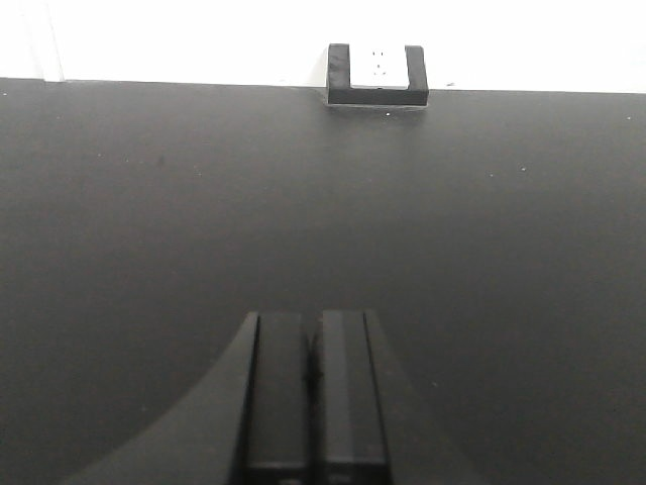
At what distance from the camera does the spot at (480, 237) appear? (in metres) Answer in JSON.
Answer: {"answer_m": 0.434}
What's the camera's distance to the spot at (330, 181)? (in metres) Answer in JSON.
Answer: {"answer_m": 0.520}
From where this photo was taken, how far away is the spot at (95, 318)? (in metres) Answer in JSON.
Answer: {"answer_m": 0.337}
